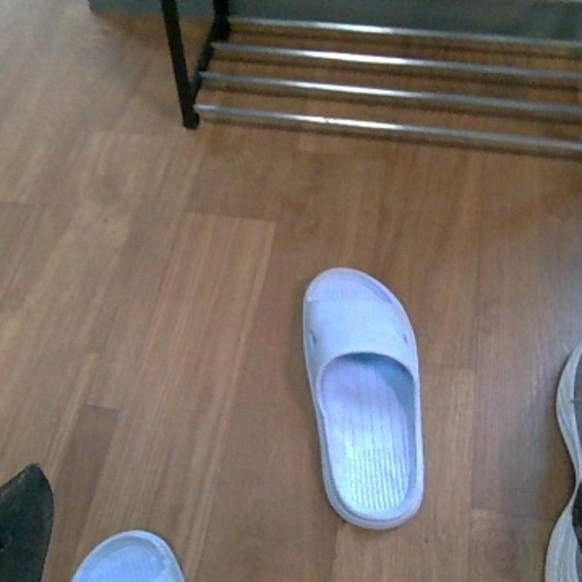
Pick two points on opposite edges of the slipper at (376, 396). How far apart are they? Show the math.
Real span ≈ 9.2 cm
Endpoints: (315, 405), (419, 390)
Span in the image = √((419 − 315)² + (405 − 390)²) = 105 px
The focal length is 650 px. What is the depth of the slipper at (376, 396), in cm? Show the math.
Distance = focal length × real span / span in the image = 650 × 9.2 / 105 = 57.0 cm
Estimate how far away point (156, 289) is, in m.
0.65
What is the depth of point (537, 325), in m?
0.61
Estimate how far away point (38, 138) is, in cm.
76.7
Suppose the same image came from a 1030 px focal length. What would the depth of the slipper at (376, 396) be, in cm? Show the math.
Distance = focal length × real span / span in the image = 1030 × 9.2 / 105 = 90.2 cm
